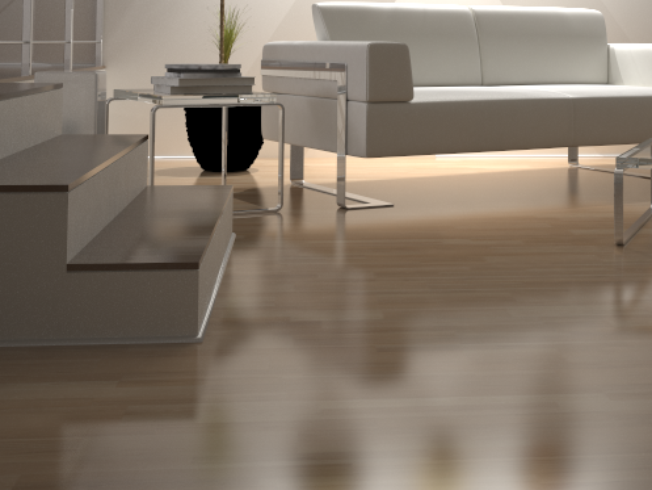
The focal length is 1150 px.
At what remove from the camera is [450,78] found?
185 inches

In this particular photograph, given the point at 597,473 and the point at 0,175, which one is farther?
the point at 0,175

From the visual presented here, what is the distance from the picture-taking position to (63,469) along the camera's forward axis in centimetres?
170

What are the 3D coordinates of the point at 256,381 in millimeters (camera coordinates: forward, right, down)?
(2085, -115, 223)

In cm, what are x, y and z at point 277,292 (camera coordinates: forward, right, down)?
(277, -11, 10)

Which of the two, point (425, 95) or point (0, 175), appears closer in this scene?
point (0, 175)

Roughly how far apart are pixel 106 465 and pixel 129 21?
167 inches

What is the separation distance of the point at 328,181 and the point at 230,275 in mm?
1905

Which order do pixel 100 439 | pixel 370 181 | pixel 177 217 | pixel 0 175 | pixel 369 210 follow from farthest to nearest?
pixel 370 181 → pixel 369 210 → pixel 177 217 → pixel 0 175 → pixel 100 439

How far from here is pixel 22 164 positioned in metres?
2.65

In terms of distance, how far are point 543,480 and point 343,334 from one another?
2.69 ft

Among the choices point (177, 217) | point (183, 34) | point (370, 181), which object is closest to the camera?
point (177, 217)

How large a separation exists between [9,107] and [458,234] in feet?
4.56

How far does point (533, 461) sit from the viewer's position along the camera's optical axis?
1.69 metres

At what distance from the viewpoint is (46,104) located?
3241 mm

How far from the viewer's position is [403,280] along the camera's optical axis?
114 inches

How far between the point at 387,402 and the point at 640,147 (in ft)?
6.38

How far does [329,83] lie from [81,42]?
1.60 meters

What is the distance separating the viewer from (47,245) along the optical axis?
2.32 m

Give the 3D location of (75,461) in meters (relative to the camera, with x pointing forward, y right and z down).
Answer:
(1.73, -0.34, 0.29)

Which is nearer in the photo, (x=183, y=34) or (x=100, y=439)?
(x=100, y=439)

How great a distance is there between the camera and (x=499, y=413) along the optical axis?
190 cm

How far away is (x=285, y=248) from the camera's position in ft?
10.9
